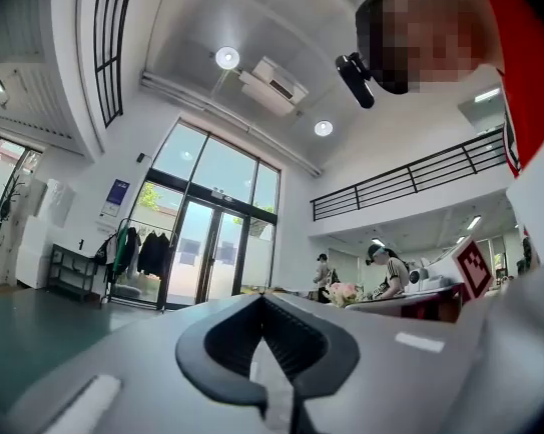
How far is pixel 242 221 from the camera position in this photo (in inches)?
150.04

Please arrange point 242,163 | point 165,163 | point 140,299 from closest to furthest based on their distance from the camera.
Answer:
point 140,299 < point 165,163 < point 242,163

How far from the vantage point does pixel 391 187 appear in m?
3.343

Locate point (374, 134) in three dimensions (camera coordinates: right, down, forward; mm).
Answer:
(3211, -2591, 3950)

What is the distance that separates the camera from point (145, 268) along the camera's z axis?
1930 mm

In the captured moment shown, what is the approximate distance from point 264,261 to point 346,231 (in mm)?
2496

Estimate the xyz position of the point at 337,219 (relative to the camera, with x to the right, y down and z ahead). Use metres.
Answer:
(1.948, 0.069, 4.354)

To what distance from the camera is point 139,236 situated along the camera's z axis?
2047mm

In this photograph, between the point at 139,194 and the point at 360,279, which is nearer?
the point at 139,194

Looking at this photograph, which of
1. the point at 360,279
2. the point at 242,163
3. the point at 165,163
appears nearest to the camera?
the point at 165,163

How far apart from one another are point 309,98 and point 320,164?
7.870ft

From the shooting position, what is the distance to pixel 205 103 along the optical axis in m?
3.055

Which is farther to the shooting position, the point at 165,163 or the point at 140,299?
the point at 165,163

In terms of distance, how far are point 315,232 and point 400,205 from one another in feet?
8.478

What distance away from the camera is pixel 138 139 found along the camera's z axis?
225.6 centimetres

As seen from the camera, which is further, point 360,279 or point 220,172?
point 360,279

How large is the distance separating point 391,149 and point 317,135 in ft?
8.335

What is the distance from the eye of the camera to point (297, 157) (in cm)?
478.2

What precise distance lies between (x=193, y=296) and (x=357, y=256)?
7.778 metres

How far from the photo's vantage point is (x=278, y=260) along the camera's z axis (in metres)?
3.928

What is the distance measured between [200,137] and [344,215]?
454.1 centimetres

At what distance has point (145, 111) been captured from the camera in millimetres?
2384

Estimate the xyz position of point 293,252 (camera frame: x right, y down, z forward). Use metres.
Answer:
(0.617, 1.035, 4.317)
